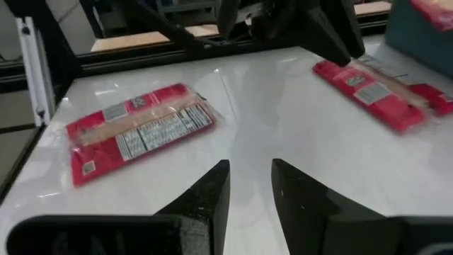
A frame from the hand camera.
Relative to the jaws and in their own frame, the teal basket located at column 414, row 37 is 0.278 metres to the right, 0.063 metres up and 0.283 metres forward.
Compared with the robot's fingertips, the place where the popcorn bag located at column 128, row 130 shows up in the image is higher.
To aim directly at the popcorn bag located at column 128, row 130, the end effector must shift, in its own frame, down.
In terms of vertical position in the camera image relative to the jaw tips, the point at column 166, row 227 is further down.
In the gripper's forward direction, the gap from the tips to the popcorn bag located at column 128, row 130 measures 0.151 metres.
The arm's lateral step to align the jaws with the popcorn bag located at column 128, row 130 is 0.125 metres to the left.
